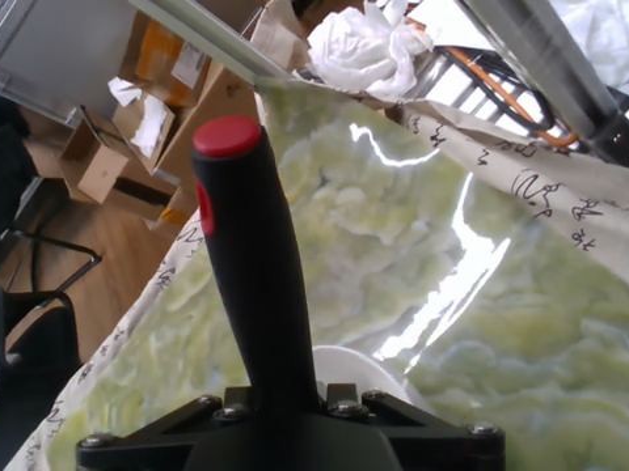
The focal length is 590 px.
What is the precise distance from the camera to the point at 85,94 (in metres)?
2.018

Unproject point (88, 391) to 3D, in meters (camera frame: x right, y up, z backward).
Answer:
(-0.287, -0.198, -0.749)

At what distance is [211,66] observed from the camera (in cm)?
161.1

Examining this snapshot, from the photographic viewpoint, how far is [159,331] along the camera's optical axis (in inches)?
27.48

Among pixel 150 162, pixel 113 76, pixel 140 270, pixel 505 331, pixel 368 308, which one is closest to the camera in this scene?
pixel 505 331

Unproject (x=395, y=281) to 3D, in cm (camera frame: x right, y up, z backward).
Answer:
(6.9, -4.0, -51.1)

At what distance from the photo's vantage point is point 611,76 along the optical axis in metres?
0.435

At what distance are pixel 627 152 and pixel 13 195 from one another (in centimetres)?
228.4

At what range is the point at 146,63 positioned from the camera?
1548 mm

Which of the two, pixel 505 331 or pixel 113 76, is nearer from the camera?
pixel 505 331

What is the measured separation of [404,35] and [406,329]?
27.1 cm

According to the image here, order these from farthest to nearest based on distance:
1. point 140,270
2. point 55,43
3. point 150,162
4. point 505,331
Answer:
point 140,270 > point 55,43 > point 150,162 > point 505,331

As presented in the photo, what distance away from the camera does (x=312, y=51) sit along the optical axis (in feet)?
1.955

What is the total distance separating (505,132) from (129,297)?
200.1cm

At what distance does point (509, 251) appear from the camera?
1.492 feet

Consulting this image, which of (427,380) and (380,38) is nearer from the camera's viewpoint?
(427,380)

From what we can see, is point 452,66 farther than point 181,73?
No

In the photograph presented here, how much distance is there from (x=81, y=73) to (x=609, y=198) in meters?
1.910

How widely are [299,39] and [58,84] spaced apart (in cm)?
157.6

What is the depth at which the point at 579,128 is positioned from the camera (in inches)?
15.69

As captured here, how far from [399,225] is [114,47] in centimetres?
172.6

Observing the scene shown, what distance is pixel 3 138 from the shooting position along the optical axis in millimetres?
2116

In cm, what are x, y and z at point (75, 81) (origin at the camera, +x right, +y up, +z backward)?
(-80.5, 51.8, -197.7)
